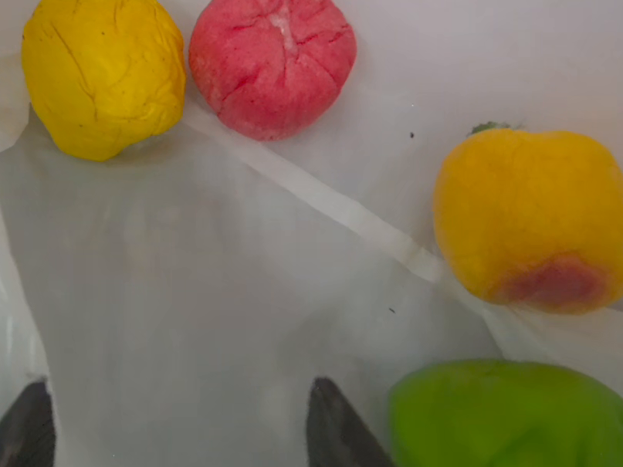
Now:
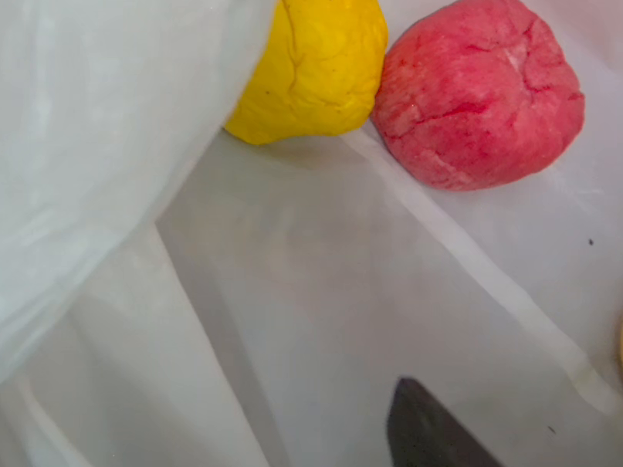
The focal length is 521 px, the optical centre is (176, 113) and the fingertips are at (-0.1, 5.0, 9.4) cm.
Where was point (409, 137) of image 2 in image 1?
[224, 111]
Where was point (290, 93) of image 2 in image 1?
[97, 121]
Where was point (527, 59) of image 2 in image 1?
[291, 17]
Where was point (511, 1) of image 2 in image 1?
out of view
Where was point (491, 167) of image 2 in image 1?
[282, 120]
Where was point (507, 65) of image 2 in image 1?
[271, 31]
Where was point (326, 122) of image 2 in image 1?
[139, 131]
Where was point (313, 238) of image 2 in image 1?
[170, 221]
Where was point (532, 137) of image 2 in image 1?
[303, 86]
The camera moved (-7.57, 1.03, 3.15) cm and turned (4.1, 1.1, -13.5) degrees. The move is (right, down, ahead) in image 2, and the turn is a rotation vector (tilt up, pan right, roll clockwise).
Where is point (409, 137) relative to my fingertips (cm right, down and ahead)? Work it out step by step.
Match in image 1: (224, 111)
Lens distortion: small
Corrected for the turn = (224, 111) rotated by (-4.1, -1.1, 13.5) degrees = (209, 158)
Disparity in x = 209 - 409 = -200 px
Pixels from centre = 209 - 176 = 33 px
Depth = (focal length * move right - pixels from centre * move ahead) / disparity = (521 * (-7.57) - 33 * 3.15) / (-200) = (-3943.97 - 103.95) / (-200) = -4047.92 / (-200) = 20.2 cm
Right of the camera = (x - centre x) * depth / focal length = (409 - 176) * 20.2 / 521 = 9.0 cm
Down from the camera = (y - centre y) * depth / focal length = (137 - 113) * 20.2 / 521 = 0.9 cm
Offset = (right, down, depth) - fingertips = (9.0, 0.9, 20.2) - (-0.1, 5.0, 9.4) = (9.1, -4.1, 10.8) cm
If I closed now, would that point be between the fingertips? no
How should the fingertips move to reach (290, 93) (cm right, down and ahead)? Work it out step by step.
Match in image 1: (97, 121)
Lens distortion: small
Corrected for the turn = (97, 121) rotated by (-4.1, -1.1, 13.5) degrees = (83, 138)
Disparity in x = 83 - 290 = -207 px
Pixels from centre = 83 - 176 = -93 px
Depth = (focal length * move right - pixels from centre * move ahead) / disparity = (521 * (-7.57) - (-93) * 3.15) / (-207) = (-3943.97 - (-292.95)) / (-207) = -3651.02 / (-207) = 17.6 cm
Right of the camera = (x - centre x) * depth / focal length = (290 - 176) * 17.6 / 521 = 3.9 cm
Down from the camera = (y - centre y) * depth / focal length = (93 - 113) * 17.6 / 521 = -0.7 cm
Offset = (right, down, depth) - fingertips = (3.9, -0.7, 17.6) - (-0.1, 5.0, 9.4) = (4.0, -5.7, 8.2) cm
If I closed now, would that point be between the fingertips? no
